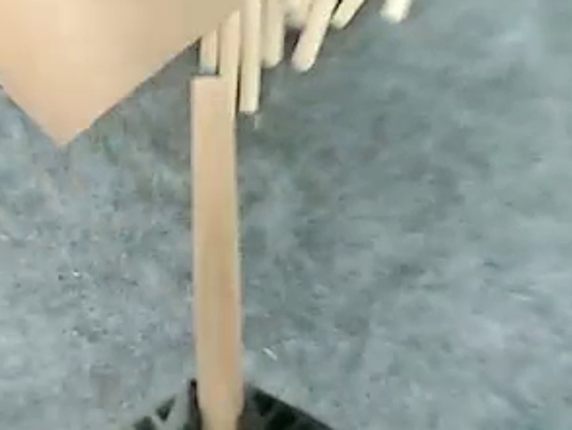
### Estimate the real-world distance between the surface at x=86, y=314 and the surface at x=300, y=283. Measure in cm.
5.3 centimetres

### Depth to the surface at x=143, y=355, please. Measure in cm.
21.8 centimetres

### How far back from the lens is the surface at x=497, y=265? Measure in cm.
21.9 centimetres

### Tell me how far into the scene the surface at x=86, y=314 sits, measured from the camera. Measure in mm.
216 millimetres

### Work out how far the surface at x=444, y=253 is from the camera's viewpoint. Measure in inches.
8.6 inches

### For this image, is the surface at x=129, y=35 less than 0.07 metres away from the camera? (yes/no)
no

